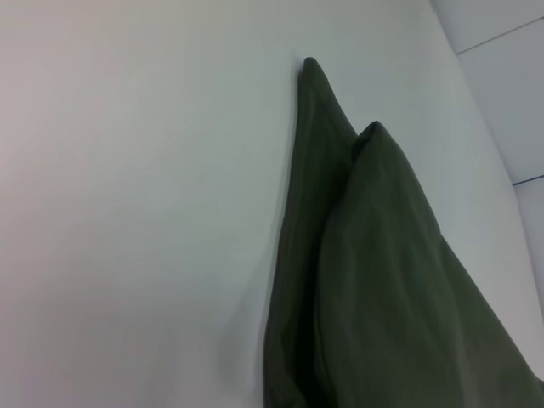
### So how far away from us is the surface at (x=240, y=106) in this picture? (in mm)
243 mm

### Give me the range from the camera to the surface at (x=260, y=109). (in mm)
260 mm

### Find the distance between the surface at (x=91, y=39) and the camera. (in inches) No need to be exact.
7 in

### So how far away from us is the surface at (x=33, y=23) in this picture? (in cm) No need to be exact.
15 cm

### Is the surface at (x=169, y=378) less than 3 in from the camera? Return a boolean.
false

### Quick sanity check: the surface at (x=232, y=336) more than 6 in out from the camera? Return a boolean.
true

